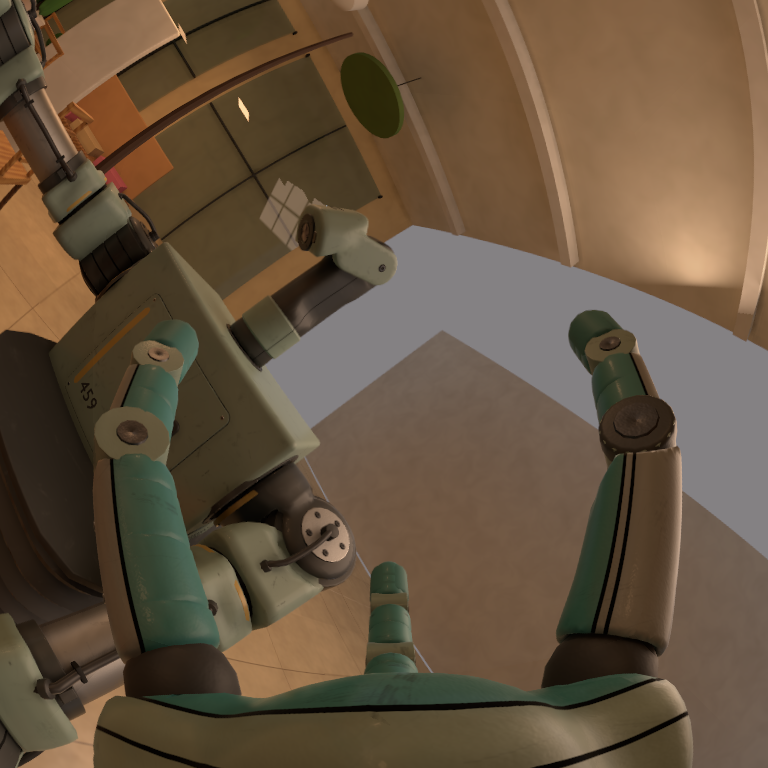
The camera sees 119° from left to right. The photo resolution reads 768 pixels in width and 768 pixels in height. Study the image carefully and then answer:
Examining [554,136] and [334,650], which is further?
[554,136]

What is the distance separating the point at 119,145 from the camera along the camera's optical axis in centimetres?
303.2

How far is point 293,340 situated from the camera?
0.40m

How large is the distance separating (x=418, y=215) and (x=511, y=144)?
285.8 cm

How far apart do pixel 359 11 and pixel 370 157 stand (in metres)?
2.60

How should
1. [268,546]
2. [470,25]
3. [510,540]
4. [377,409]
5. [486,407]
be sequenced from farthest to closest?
1. [377,409]
2. [486,407]
3. [510,540]
4. [470,25]
5. [268,546]

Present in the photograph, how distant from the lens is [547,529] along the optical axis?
4.68m

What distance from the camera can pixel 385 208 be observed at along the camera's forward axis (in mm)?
5897

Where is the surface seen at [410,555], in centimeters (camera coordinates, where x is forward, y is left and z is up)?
(530.9, -40.9, -265.0)

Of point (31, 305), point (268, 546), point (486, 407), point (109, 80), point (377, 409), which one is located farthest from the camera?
point (377, 409)

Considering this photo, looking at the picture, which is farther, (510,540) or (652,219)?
(510,540)

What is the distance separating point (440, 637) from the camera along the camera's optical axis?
4.22m

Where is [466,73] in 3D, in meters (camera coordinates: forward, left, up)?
(2.803, -0.846, 3.184)

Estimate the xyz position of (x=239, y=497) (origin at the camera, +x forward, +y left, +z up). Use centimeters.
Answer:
(31.5, 13.4, -10.5)

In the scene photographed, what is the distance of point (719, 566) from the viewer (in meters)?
3.03

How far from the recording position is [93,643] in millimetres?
137

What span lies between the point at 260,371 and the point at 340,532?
0.20 m

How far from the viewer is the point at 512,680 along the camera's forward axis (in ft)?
11.23

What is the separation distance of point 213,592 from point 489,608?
5199 millimetres

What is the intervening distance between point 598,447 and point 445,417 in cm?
288.9

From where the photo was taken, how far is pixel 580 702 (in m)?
0.03

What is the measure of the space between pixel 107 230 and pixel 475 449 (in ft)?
20.60

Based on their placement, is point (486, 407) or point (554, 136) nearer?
point (554, 136)
